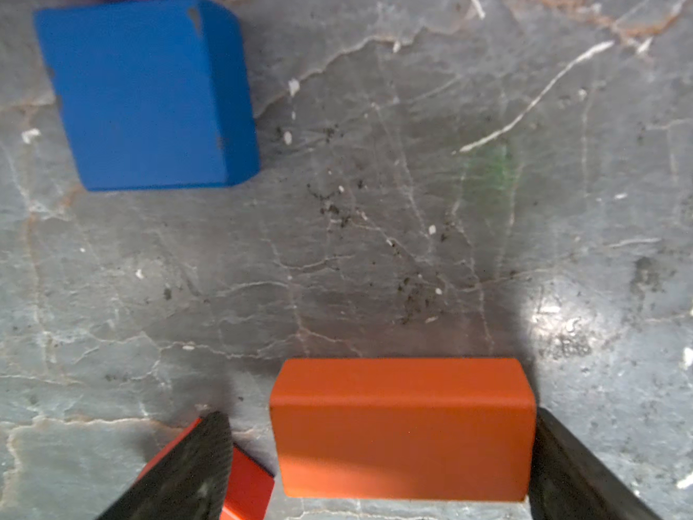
The orange block at <384, 427> appears at a camera distance of 80mm.
The object referred to as the orange block at <384, 427> is roughly 59mm long.
